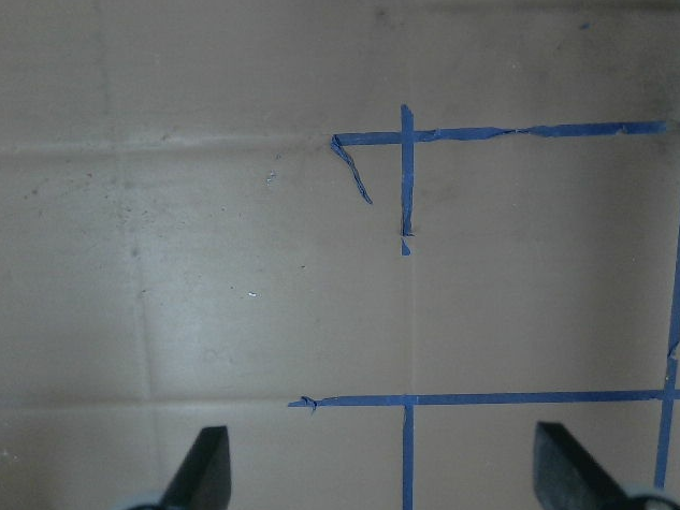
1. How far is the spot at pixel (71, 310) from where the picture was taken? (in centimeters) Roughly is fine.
Maybe 46 centimeters.
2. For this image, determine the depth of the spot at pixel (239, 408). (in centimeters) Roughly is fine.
Estimated at 48 centimeters.
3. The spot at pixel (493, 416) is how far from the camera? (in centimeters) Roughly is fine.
Roughly 47 centimeters.
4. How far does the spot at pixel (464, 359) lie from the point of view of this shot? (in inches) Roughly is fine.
The depth is 18 inches.
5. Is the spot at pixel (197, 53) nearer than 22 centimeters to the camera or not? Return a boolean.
false
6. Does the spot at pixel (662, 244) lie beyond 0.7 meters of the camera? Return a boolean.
false
